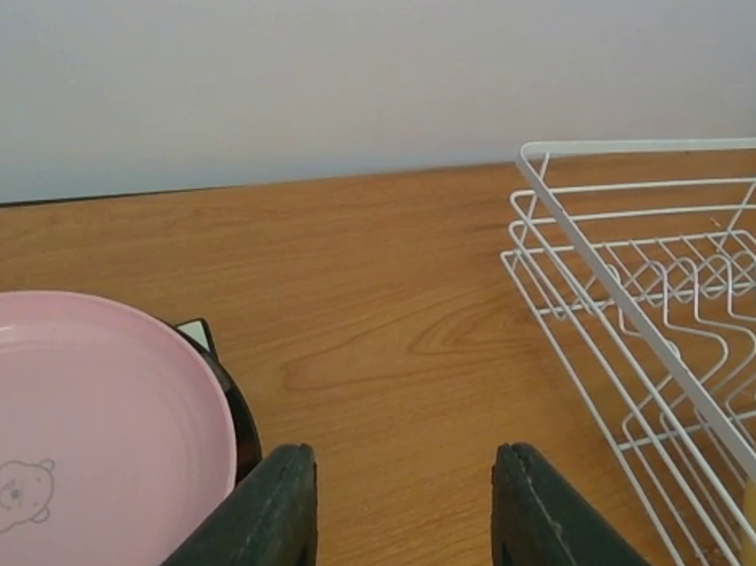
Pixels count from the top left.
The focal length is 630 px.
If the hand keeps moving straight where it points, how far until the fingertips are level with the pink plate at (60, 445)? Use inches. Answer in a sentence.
In the pointing direction, the distance still to close between the jaws and the pink plate is 6.5 in.
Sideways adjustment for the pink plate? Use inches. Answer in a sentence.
To line the gripper up with the pink plate, it needs to move 6.5 in left.
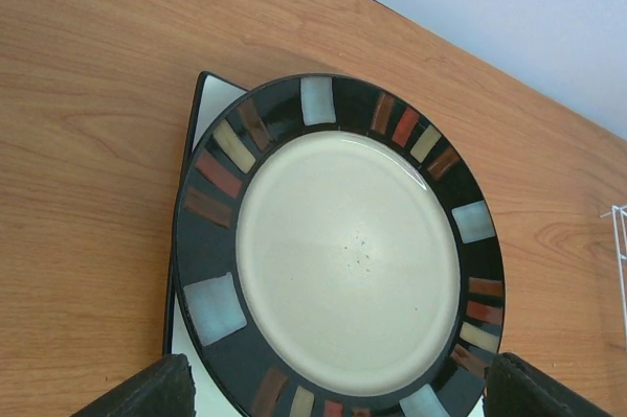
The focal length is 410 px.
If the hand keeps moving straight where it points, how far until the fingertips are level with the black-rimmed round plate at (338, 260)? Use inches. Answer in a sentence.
In the pointing direction, the distance still to close between the jaws and the black-rimmed round plate is 5.4 in.
